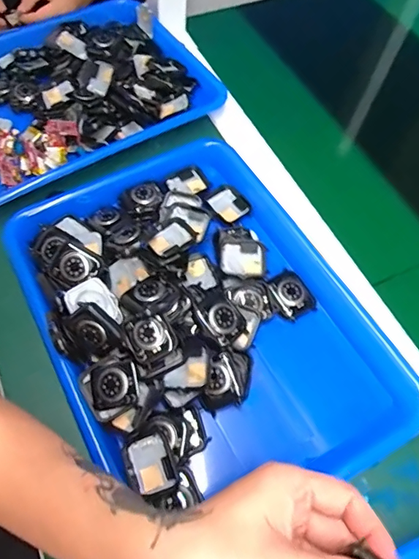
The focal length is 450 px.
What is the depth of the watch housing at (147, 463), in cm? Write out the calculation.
Opposite edges: (141, 436), (163, 493)
Real size ≈ 4.5 cm
Size in the image = √((163 − 141)² + (493 − 436)²) = 61 px
Distance from the camera = focal length × real size / size in the image = 450 × 4.5 / 61 = 33.2 cm
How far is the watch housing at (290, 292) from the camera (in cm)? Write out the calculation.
Opposite edges: (276, 275), (301, 315)
Real size ≈ 4.3 cm
Size in the image = √((301 − 276)² + (315 − 275)²) = 47 px
Distance from the camera = focal length × real size / size in the image = 450 × 4.3 / 47 = 41.2 cm
